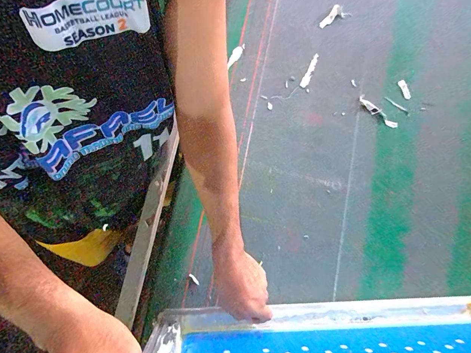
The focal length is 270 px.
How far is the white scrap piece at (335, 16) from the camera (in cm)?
63.6
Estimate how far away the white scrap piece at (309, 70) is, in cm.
60.6
